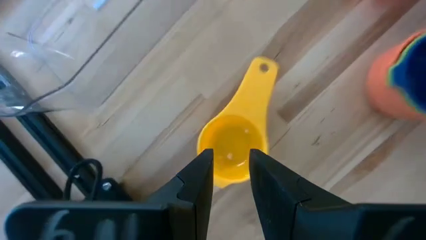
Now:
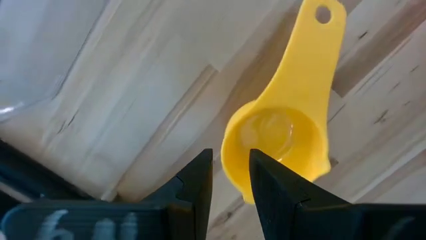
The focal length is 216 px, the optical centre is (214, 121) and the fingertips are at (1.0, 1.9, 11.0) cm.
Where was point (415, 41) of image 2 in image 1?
[331, 92]
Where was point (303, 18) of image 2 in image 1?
[252, 69]
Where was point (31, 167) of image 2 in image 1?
[71, 149]
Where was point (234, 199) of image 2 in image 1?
[214, 192]
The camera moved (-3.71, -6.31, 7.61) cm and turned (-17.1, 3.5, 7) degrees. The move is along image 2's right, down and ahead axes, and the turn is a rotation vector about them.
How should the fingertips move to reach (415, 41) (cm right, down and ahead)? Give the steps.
Same point in image 1: (331, 92)
Lens distortion: small
With the camera's turn undone = (331, 92) rotated by (17.1, -3.5, -7) degrees = (316, 9)
Disparity in x = 316 - 415 = -99 px
Pixels from centre = 316 - 214 = 102 px
Depth = (focal length × move right - pixels from centre × move ahead) / disparity = (216 × (-3.71) - 102 × 7.61) / (-99) = (-801.36 - 776.22) / (-99) = -1577.58 / (-99) = 15.9 cm
Right of the camera = (x - centre x) × depth / focal length = (415 - 214) × 15.9 / 216 = 14.8 cm
Down from the camera = (y - centre y) × depth / focal length = (41 - 121) × 15.9 / 216 = -5.9 cm
Offset = (right, down, depth) - fingertips = (14.8, -5.9, 15.9) - (1.0, 1.9, 11.0) = (13.8, -7.8, 4.9) cm
If I closed now, would that point be between the fingertips? no
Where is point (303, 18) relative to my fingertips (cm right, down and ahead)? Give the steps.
Same point in image 1: (252, 69)
Lens distortion: small
With the camera's turn undone = (252, 69) rotated by (17.1, -3.5, -7) degrees = (231, -10)
Disparity in x = 231 - 303 = -72 px
Pixels from centre = 231 - 214 = 17 px
Depth = (focal length × move right - pixels from centre × move ahead) / disparity = (216 × (-3.71) - 17 × 7.61) / (-72) = (-801.36 - 129.37) / (-72) = -930.73 / (-72) = 12.9 cm
Right of the camera = (x - centre x) × depth / focal length = (303 - 214) × 12.9 / 216 = 5.3 cm
Down from the camera = (y - centre y) × depth / focal length = (18 - 121) × 12.9 / 216 = -6.2 cm
Offset = (right, down, depth) - fingertips = (5.3, -6.2, 12.9) - (1.0, 1.9, 11.0) = (4.3, -8.1, 1.9) cm
If I closed now, would that point be between the fingertips? no
